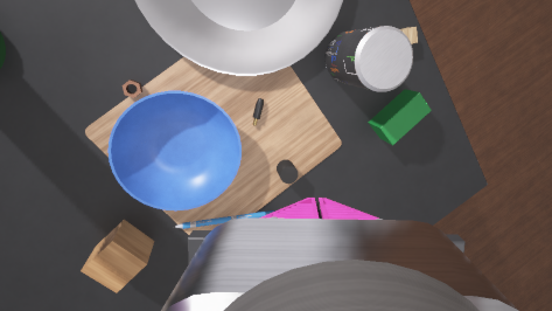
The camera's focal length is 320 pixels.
Where's the can relative to the claw, left or right?
=> right
How far do I need to slide sideways to line up with the bowl at <174, 150>? Give it in inches. Leave out the unit. Count right as positive.
=> -6.9
Give the horizontal offset in the image from the fingertips to the cap. Give it in inches. Leave out the unit. Positive means right.
=> -0.9
How far to the left or right of where the gripper is pointing is the nut? Give it in inches. Leave out the unit. Positive means right.
=> -8.6
What is the block at <399, 116>'s position relative to the fingertips, in the tool frame? Give it in inches. Leave out the unit. Count right and down and forward as positive.
=> (5.4, -0.4, 12.1)
Figure out whether pixel <119, 106> lies left or right of the hand.
=> left
